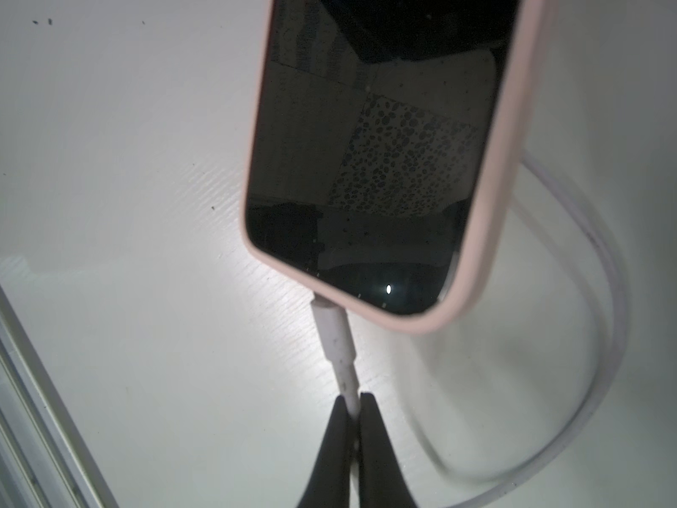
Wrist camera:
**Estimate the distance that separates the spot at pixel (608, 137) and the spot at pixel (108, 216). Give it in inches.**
That's roughly 10.4 inches.

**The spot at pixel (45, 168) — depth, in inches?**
The depth is 7.5 inches.

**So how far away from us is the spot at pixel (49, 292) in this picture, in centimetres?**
Around 19.6 centimetres.

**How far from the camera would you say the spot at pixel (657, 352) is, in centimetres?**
Its depth is about 11.5 centimetres.

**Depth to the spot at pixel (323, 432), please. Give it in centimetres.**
15.5 centimetres, roughly.

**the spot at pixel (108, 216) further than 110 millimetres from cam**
Yep.

